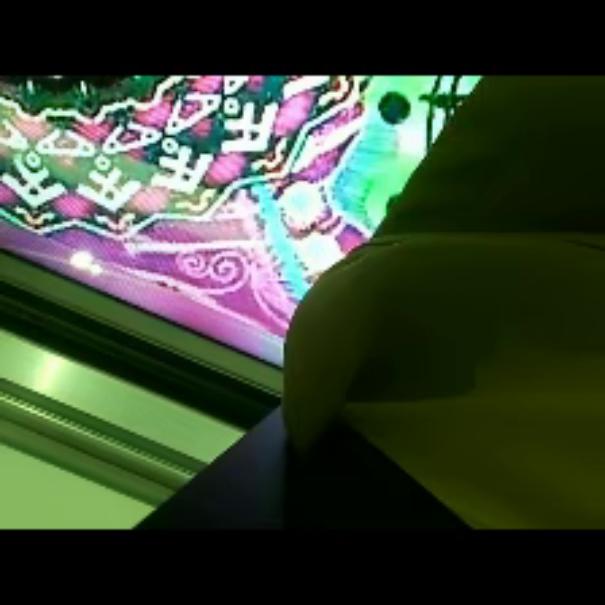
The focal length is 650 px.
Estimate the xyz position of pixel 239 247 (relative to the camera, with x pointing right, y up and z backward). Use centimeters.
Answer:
(-1.8, 2.7, -26.3)

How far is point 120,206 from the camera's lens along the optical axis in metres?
0.27

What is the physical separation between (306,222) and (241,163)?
1.32 inches

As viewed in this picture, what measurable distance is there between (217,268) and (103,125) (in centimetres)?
7.2

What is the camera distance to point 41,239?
0.28 m

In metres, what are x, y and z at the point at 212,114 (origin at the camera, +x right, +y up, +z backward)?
(-0.026, 0.074, -0.242)

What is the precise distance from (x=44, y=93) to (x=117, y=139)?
33 millimetres

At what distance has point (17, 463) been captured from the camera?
0.34 meters

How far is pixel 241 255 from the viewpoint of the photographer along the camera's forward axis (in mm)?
264

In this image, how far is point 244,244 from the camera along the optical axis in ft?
0.86

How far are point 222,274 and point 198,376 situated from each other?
0.05 m

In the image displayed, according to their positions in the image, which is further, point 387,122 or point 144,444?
point 144,444

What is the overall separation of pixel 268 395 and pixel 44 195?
0.13 metres

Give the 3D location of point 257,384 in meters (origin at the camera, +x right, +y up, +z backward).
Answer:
(-0.011, -0.032, -0.287)

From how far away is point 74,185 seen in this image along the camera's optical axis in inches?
10.60

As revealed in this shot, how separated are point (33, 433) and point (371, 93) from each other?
0.756ft

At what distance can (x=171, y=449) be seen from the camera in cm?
31.0

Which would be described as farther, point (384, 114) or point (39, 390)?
point (39, 390)

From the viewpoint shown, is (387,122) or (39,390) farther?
(39,390)

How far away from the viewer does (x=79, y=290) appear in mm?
290

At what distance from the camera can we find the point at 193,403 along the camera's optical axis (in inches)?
11.74
